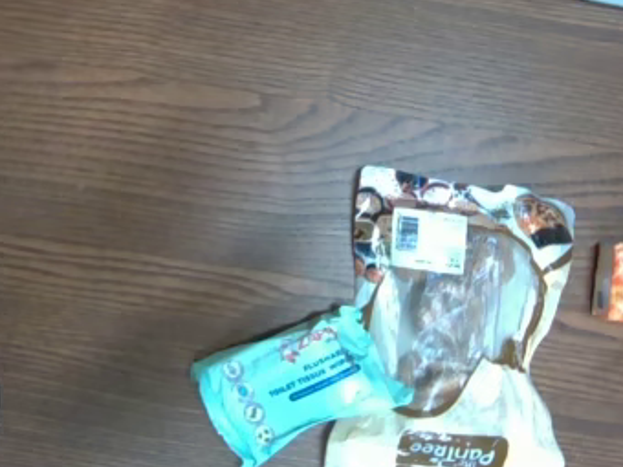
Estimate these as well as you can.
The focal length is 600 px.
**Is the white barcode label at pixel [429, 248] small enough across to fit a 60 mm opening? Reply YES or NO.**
YES

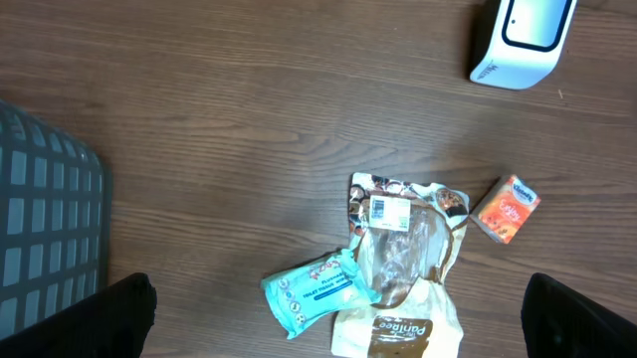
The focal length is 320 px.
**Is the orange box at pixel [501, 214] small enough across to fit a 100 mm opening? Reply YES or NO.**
YES

